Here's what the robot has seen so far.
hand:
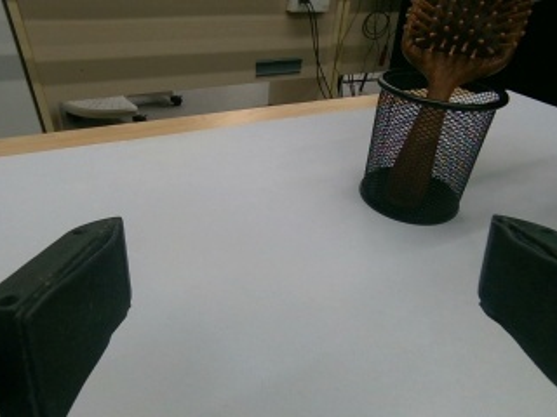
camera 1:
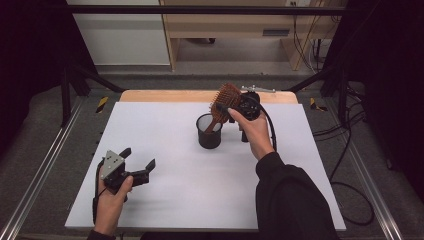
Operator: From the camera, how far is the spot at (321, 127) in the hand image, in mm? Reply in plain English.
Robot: 445 mm or so.
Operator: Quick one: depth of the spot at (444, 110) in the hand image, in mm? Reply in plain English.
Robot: 248 mm from the camera.
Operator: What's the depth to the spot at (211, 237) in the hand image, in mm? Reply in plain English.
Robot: The camera is 264 mm from the spot at (211, 237) in the hand image.
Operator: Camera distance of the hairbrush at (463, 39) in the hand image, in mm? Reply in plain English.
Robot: 272 mm from the camera.
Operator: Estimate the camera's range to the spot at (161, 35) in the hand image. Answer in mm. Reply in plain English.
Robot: Roughly 1277 mm.
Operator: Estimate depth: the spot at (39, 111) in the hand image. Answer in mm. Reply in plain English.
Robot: It's 1198 mm away.
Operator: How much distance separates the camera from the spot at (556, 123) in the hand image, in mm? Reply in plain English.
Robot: About 510 mm.
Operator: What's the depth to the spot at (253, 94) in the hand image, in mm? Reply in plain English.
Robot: 2261 mm.
